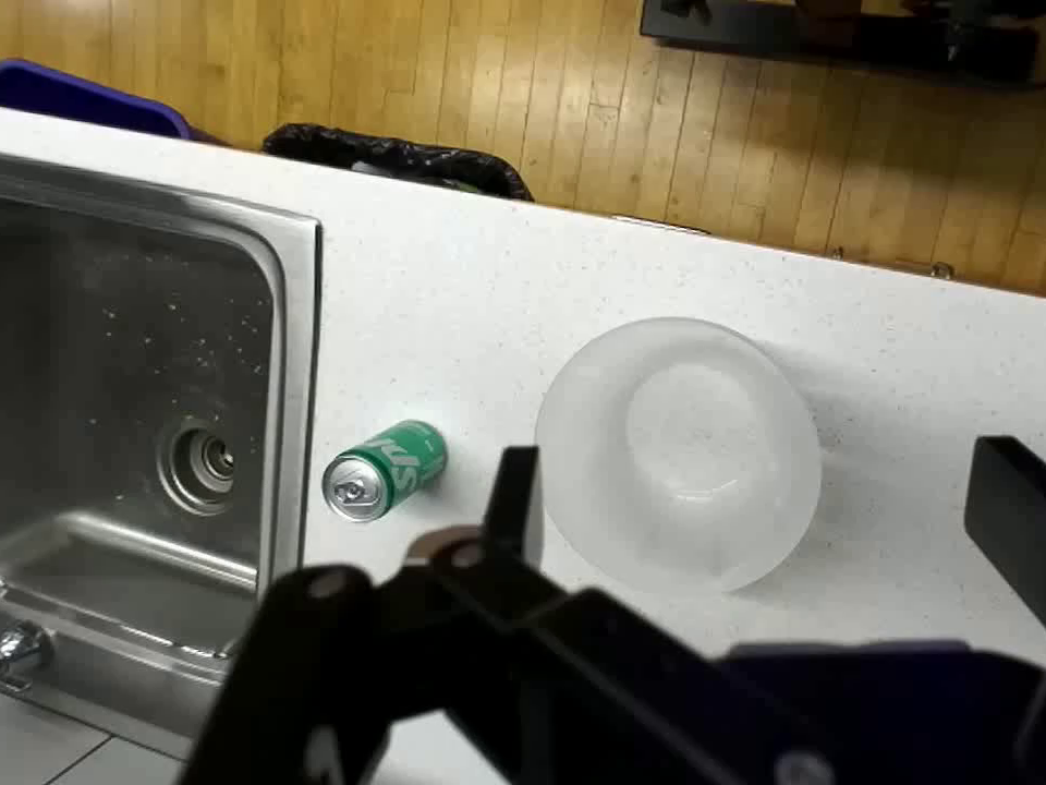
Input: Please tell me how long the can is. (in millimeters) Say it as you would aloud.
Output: One hundred nine millimetres.
